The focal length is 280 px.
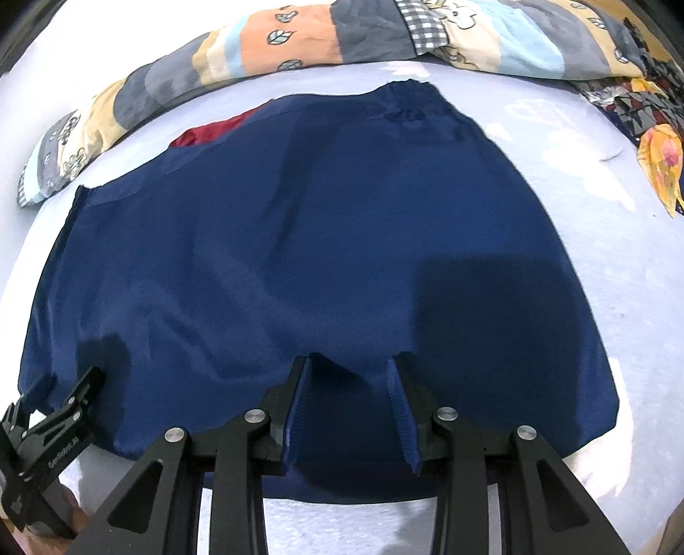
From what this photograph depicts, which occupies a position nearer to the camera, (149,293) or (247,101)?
(149,293)

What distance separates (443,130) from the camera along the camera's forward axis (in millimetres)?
198

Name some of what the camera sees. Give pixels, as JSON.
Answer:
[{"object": "patterned cloth", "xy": [643, 121]}]

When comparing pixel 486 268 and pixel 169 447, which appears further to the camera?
pixel 486 268

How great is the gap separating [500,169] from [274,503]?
10.42 inches

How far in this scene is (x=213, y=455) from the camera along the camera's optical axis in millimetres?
61

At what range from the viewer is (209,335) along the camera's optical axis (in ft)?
0.45

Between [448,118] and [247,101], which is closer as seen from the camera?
[448,118]

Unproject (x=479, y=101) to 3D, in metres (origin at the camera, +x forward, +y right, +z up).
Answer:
(0.267, 0.175, 0.230)

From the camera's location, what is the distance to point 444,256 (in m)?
0.14

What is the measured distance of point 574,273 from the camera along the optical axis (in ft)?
0.42

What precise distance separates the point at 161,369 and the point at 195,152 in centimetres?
21.6

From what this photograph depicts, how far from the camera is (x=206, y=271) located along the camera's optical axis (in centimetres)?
15.5

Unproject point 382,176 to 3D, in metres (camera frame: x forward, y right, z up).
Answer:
(0.174, 0.027, 0.067)

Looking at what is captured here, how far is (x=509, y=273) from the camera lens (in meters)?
0.13

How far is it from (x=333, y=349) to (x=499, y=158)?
18.9cm

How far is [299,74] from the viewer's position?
37.6 cm

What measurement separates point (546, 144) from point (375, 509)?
0.35 m
